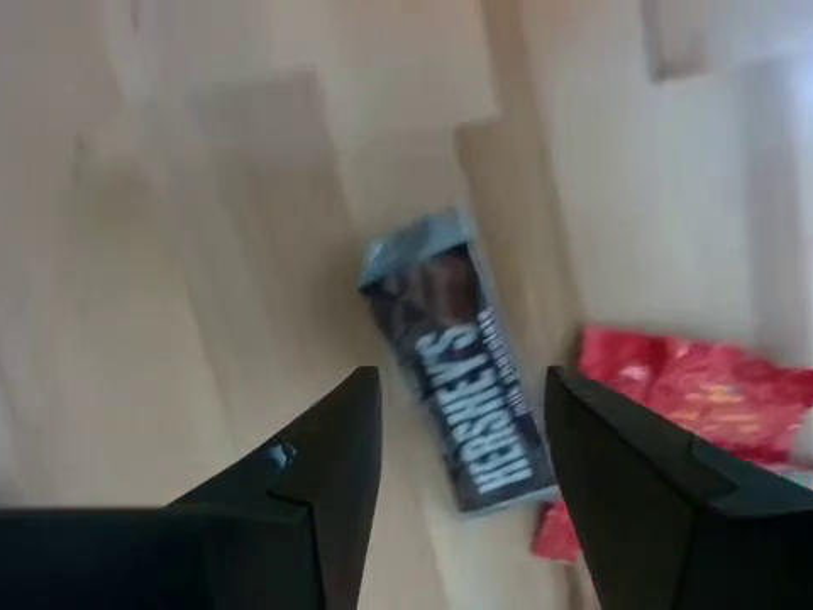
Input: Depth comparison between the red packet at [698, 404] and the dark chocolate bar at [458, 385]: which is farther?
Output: red packet
